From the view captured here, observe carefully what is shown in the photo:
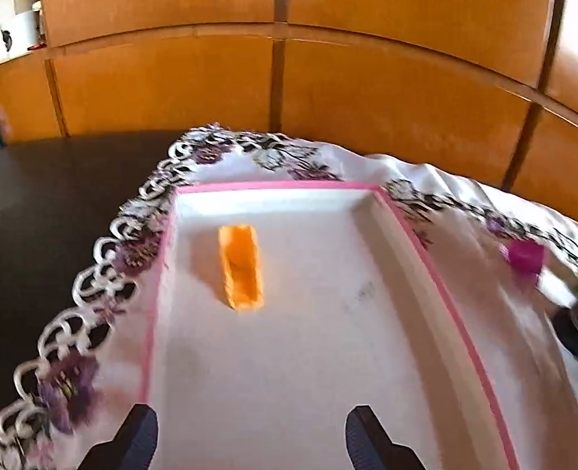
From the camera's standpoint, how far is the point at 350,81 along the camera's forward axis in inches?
18.66

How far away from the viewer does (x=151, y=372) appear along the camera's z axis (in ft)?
0.559

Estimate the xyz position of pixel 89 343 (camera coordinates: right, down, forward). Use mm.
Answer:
(-137, 69, 208)

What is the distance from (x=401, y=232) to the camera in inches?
11.31

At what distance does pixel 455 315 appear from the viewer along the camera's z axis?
21.5 centimetres

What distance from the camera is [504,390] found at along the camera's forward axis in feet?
0.674

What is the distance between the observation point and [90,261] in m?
0.275

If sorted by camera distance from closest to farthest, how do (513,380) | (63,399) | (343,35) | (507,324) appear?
(63,399) < (513,380) < (507,324) < (343,35)

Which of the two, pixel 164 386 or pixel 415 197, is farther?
pixel 415 197

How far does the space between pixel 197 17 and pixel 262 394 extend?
0.493 m

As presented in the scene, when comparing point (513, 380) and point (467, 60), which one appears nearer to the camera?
point (513, 380)

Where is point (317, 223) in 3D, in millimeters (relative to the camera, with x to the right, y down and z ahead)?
(25, -11, 322)

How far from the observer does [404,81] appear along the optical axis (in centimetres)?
46.0

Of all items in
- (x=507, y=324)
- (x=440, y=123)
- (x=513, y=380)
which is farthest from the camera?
(x=440, y=123)

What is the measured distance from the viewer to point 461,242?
1.108 feet

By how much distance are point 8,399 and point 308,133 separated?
1.635 feet

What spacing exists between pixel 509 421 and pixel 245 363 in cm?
18.8

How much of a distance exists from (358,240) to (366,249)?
0.012 m

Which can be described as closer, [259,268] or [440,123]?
[259,268]

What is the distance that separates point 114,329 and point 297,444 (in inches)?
5.78

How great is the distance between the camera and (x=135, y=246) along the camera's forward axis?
11.41 inches

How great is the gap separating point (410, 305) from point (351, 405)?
9.7cm

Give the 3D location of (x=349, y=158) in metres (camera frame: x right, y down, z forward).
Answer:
(0.078, -0.101, 0.454)
